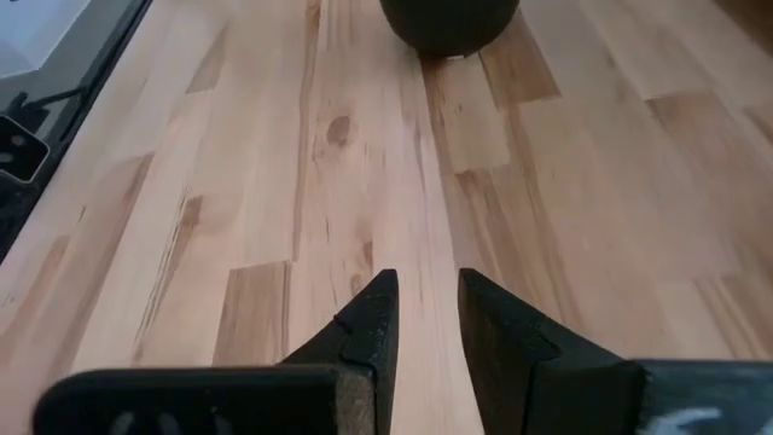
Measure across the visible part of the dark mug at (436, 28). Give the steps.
Physical size ≈ 8.0 cm
Edges: (393, 28), (504, 28)
Size in the image = 504 - 393 = 111 px
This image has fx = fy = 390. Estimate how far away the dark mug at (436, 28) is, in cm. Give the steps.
Depth = focal length × physical size / size in the image = 390 × 8.0 / 111 = 28.1 cm
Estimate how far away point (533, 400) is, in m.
0.062
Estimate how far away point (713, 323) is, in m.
0.167
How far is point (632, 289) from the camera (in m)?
0.182
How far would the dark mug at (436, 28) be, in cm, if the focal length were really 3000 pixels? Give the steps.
Depth = focal length × physical size / size in the image = 3000 × 8.0 / 111 = 216.2 cm
